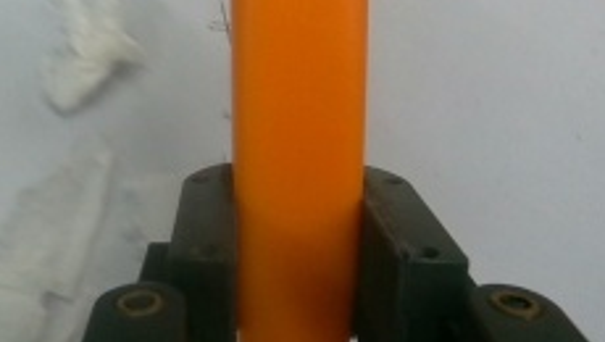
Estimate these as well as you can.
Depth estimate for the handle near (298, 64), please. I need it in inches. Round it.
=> about 3 in
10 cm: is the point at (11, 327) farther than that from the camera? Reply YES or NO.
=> YES
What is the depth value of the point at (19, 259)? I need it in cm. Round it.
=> about 19 cm
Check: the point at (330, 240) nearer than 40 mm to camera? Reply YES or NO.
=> NO
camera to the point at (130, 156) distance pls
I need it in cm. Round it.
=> about 21 cm
